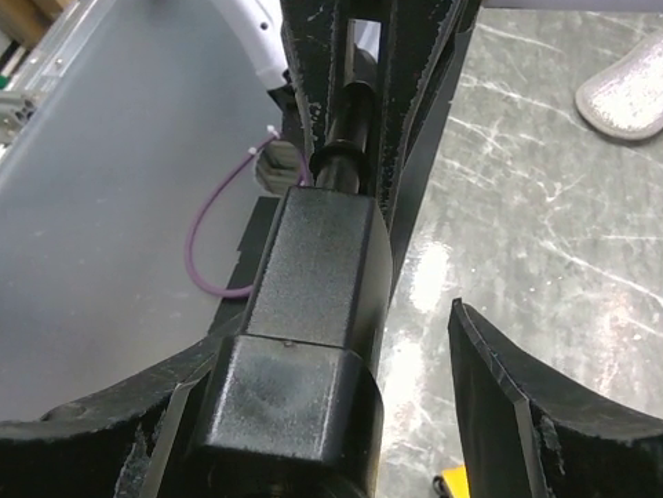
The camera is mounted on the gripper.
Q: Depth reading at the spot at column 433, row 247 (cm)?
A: 49.7
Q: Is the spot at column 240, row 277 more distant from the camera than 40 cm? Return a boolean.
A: True
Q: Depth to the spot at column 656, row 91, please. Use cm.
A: 49.2
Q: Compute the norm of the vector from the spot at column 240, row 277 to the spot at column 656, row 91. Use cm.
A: 43.9
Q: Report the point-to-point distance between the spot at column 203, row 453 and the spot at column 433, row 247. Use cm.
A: 43.6
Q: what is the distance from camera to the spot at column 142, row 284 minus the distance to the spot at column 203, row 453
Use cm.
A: 48.4
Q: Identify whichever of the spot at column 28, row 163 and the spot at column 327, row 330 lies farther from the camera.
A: spot at column 28, row 163
